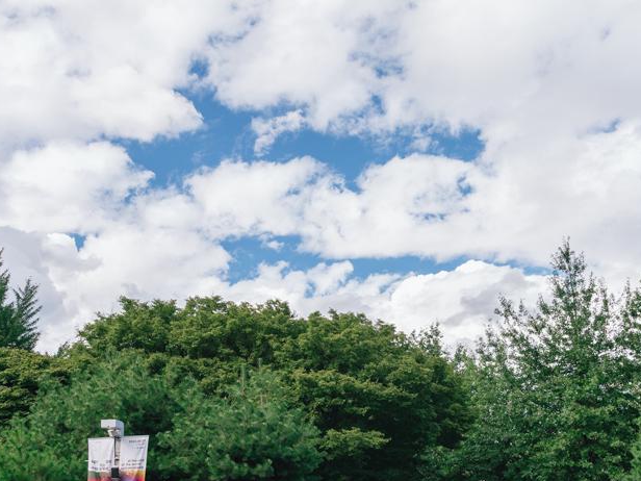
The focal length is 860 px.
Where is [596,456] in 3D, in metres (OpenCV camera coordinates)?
(9.24, 7.23, 27.65)

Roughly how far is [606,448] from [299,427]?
1325 centimetres

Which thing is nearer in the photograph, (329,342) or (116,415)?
(116,415)

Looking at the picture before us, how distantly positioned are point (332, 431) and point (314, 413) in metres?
1.52

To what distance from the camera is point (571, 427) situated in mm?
27497

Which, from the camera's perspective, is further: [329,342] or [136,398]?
[329,342]

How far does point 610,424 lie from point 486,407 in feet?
15.5

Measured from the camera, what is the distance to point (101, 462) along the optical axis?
1502 cm

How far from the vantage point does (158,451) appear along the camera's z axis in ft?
61.1

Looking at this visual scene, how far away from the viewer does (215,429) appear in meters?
18.1

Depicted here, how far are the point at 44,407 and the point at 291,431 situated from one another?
6.13 m

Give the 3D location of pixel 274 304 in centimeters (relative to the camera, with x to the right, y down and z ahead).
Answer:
(-189, 267, 3565)

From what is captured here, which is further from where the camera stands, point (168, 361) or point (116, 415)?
point (168, 361)

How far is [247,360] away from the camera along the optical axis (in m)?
32.7

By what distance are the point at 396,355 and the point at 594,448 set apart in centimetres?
890

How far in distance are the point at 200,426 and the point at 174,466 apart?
1.03 metres

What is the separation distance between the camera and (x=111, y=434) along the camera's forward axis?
49.3ft

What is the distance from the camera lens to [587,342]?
30.8 metres

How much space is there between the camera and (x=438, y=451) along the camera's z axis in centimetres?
3127

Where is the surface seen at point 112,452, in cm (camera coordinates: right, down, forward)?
(-358, 368, 1500)

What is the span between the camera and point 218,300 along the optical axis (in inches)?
1399
